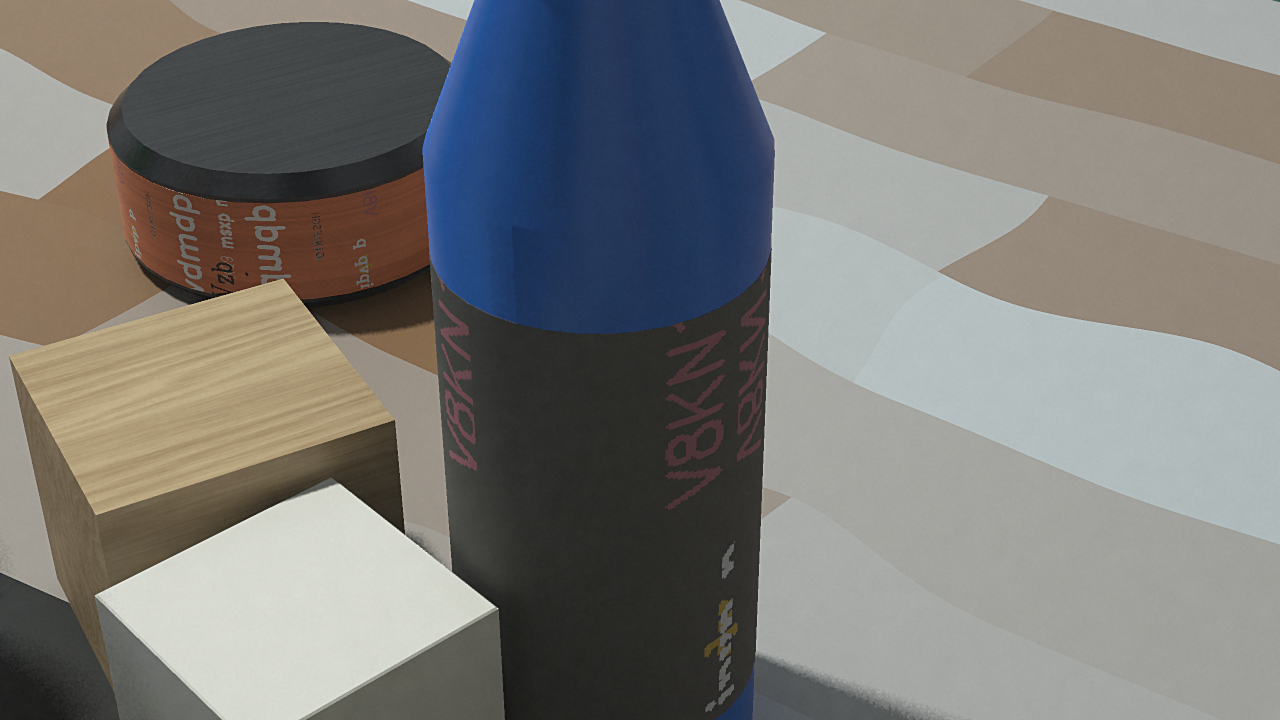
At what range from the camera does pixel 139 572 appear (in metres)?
0.325

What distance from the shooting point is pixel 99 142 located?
523 mm

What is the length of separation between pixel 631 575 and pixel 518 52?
83 millimetres

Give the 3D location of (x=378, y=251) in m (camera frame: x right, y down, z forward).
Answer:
(-0.058, -0.024, 0.452)

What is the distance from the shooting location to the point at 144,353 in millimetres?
352

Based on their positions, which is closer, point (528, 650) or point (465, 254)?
point (465, 254)

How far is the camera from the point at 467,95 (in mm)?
273

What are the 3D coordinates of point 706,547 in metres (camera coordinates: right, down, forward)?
(0.010, 0.028, 0.306)

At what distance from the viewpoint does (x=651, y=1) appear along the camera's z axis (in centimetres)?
26.3

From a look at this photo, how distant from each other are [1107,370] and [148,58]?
0.929 ft

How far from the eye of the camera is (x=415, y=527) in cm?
39.3

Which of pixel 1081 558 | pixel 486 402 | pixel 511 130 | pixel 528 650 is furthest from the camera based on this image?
pixel 1081 558

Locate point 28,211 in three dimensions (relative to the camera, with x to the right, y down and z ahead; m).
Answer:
(-0.149, -0.036, 0.494)

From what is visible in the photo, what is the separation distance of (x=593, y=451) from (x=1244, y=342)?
0.211 metres

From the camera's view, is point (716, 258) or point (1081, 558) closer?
point (716, 258)

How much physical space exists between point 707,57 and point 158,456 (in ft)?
0.389

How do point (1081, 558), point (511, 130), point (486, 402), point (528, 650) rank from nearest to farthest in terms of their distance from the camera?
point (511, 130) → point (486, 402) → point (528, 650) → point (1081, 558)

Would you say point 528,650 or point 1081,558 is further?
point 1081,558

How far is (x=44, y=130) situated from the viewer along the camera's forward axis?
1.734 ft

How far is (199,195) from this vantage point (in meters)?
0.439

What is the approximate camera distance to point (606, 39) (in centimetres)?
26.2

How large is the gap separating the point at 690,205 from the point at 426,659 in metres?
0.082

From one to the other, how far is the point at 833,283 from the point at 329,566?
184mm
